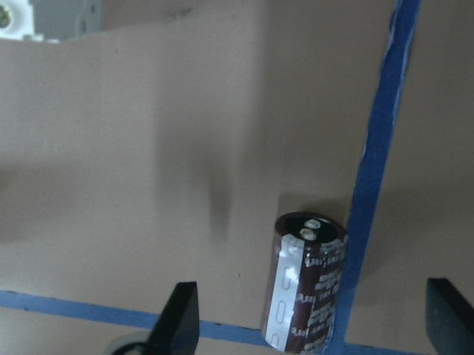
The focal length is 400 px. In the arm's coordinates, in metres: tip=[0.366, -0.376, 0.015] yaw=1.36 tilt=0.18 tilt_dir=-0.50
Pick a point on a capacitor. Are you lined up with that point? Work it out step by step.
Capacitor: at (308, 240)
Spot straight below the gripper: (308, 292)
Error right in the picture ~ 0.000 m
Error up in the picture ~ 0.023 m
Picture right, in the arm's axes = (cos(yaw), sin(yaw)) = (cos(1.36), sin(1.36)) = (0.209, 0.978)
Picture up, in the arm's axes = (-sin(yaw), cos(yaw)) = (-0.978, 0.209)
Move = error right * picture right + error up * picture up = 0.000 * (0.209, 0.978) + 0.023 * (-0.978, 0.209) = (-0.022, 0.005) m
New position = tip + move = (0.366, -0.376) + (-0.022, 0.005) = (0.344, -0.371) m
Length of the move = sqrt((-0.022)**2 + 0.005**2) = 0.023 m
Lined up (within 0.02 m)? 0.023 >= 0.02, so no
